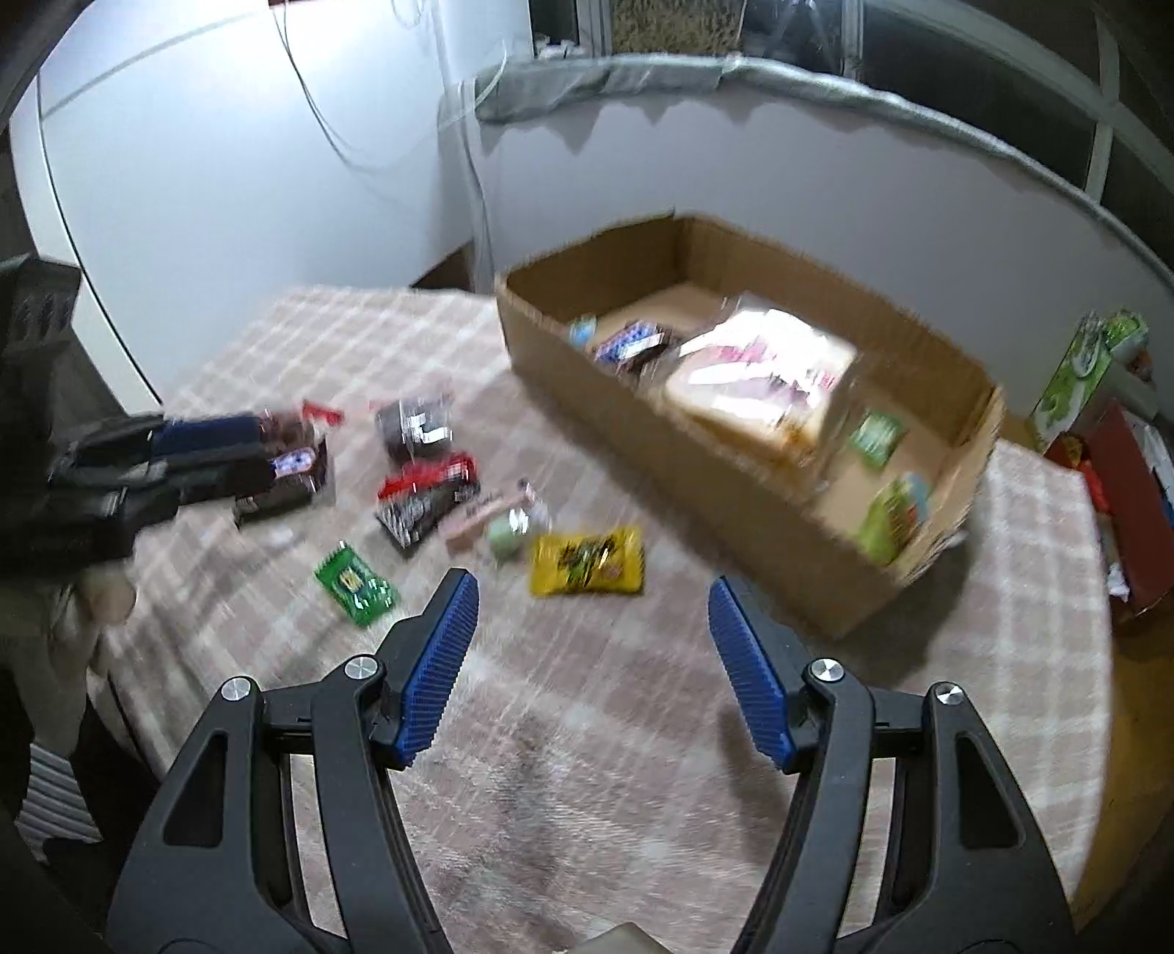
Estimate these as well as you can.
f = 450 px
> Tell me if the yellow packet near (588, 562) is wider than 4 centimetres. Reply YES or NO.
NO.
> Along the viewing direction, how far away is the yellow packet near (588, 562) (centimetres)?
Depth: 18.6 centimetres.
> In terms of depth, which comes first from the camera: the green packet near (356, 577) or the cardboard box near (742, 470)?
Closer: the cardboard box
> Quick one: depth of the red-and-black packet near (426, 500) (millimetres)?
It's 211 millimetres away.
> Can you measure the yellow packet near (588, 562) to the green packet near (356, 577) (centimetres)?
About 11.0 centimetres apart.
